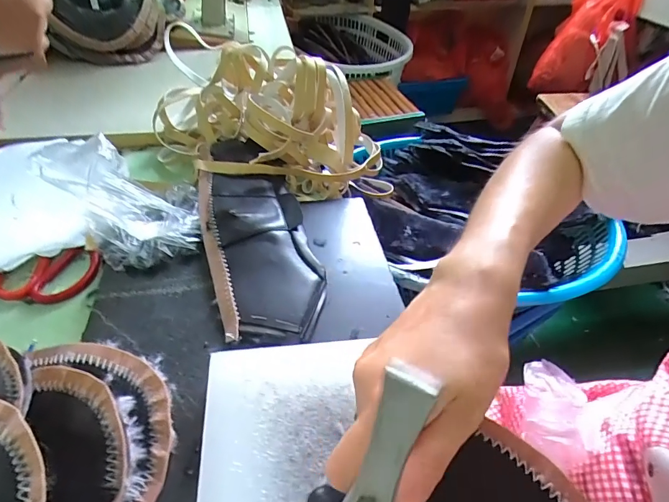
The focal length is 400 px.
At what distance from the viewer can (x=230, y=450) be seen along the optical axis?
10.25 inches

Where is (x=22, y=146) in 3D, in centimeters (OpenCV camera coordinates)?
(-45.1, -15.1, 57.3)

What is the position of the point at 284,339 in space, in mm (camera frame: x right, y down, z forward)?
(-44, 78, 350)

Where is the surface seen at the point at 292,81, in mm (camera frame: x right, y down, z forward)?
(-53, -215, 504)

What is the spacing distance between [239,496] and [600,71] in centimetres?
196.7

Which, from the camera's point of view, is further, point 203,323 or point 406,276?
point 406,276

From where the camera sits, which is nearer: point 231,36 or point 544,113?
point 231,36

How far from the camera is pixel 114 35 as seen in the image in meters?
0.768

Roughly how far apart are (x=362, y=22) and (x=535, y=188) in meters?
1.452

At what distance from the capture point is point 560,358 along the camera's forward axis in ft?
4.260

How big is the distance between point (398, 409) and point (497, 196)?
19.5cm

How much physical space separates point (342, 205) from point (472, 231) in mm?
258

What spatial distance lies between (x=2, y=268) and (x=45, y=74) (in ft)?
2.046

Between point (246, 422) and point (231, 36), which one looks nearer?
point (246, 422)

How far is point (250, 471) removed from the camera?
25.3 cm

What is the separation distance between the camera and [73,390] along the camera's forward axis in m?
0.285

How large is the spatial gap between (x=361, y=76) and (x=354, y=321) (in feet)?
3.836

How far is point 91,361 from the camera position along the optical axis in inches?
12.63

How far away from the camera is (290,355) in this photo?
0.315 metres

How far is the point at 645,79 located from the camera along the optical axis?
0.882 feet

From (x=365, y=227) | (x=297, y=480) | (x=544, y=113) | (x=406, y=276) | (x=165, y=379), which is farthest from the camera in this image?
(x=544, y=113)

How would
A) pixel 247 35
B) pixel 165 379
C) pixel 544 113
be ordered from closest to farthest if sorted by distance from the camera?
pixel 165 379 → pixel 247 35 → pixel 544 113

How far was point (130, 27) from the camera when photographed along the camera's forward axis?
778 millimetres
